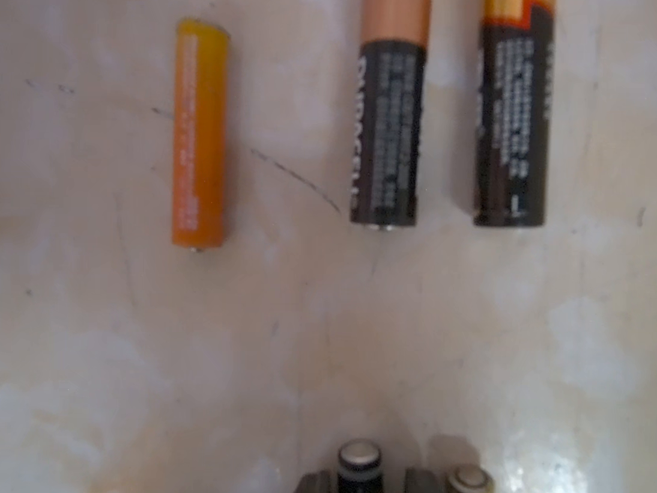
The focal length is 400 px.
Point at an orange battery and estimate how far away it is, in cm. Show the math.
Position in the image: (202, 39)
Opposite edges: (174, 133), (224, 134)
Span in the image = √((224 - 174)² + (134 - 133)²) = 50 px
Real span ≈ 1.0 cm
Distance = focal length · real span / span in the image = 400 · 1.0 / 50 = 8.0 cm
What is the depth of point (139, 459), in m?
0.102
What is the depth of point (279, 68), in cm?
9.0
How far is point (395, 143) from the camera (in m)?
0.078
